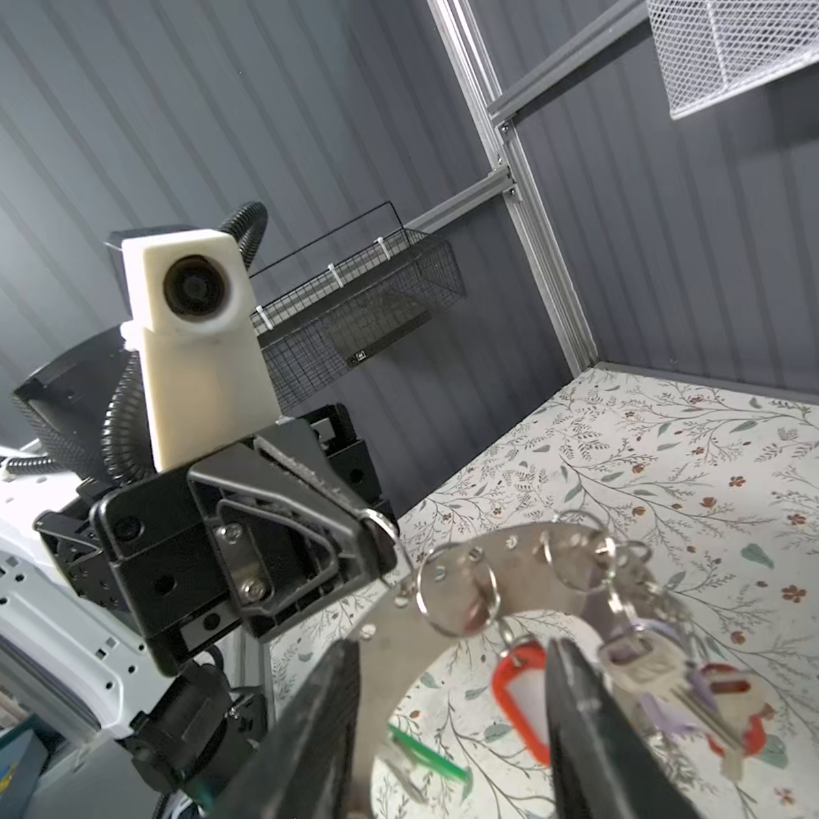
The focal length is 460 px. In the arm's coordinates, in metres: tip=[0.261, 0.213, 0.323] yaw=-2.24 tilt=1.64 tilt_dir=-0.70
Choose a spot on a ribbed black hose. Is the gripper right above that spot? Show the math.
Ribbed black hose: at (125, 433)
Spot straight below the gripper: below the picture
Error right in the picture ≈ -0.131 m
Error up in the picture ≈ 0.112 m
Picture right, in the arm's axes = (cos(yaw), sin(yaw)) = (cos(-2.24), sin(-2.24)) = (-0.620, -0.784)
Picture up, in the arm's axes = (-sin(yaw), cos(yaw)) = (0.784, -0.620)
Move = error right * picture right + error up * picture up = -0.131 * (-0.620, -0.784) + 0.112 * (0.784, -0.620) = (0.169, 0.033) m
Target = tip + move = (0.261, 0.213) + (0.169, 0.033) = (0.430, 0.246) m
Distance to move = sqrt(0.169^2 + 0.033^2) = 0.172 m
Lined up (within 0.02 m)? 0.172 >= 0.02, so no
